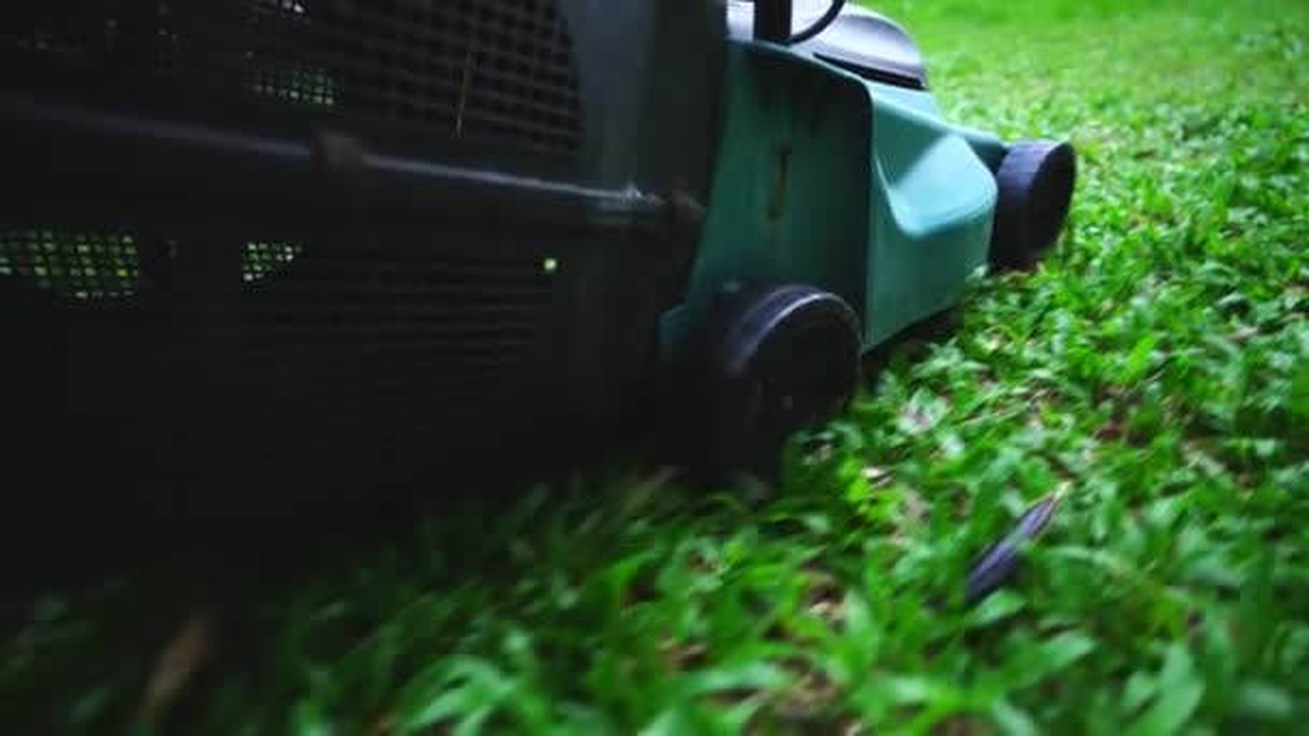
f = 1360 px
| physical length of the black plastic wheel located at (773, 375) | 15.9 centimetres |
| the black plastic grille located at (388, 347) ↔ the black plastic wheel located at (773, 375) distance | 31.0 centimetres |
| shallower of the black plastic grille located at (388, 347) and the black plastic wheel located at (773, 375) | The black plastic grille |
